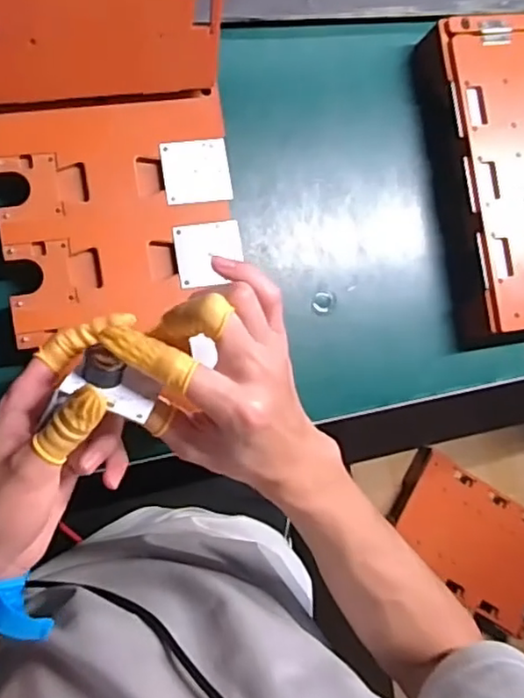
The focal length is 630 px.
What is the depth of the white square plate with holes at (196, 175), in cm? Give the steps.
Edge pixels: (162, 174), (229, 168)
Actual span ~ 4.9 cm
Span in pixels = sqrt((229 - 162)**2 + (174 - 168)**2) = 67 px
Depth = focal length * actual span / span in pixels = 630 * 4.9 / 67 = 46.1 cm
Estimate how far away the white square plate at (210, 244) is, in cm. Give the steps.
Edge pixels: (175, 259), (242, 249)
Actual span ~ 4.9 cm
Span in pixels = sqrt((242 - 175)**2 + (259 - 249)**2) = 68 px
Depth = focal length * actual span / span in pixels = 630 * 4.9 / 68 = 45.4 cm
